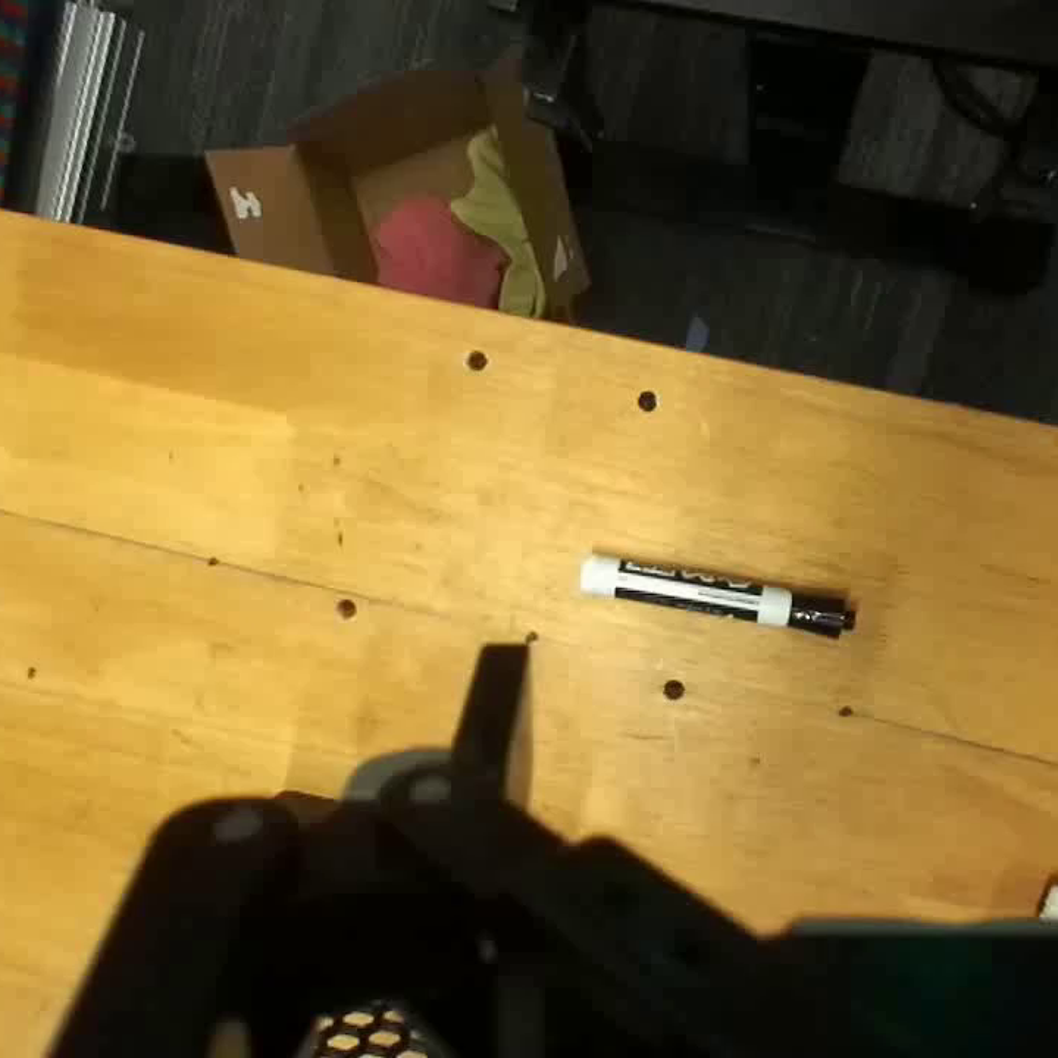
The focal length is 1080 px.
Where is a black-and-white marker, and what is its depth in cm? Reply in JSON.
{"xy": [706, 589], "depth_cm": 47.0}
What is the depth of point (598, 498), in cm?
48.8
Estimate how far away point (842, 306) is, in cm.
132.6
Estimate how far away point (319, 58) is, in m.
1.400
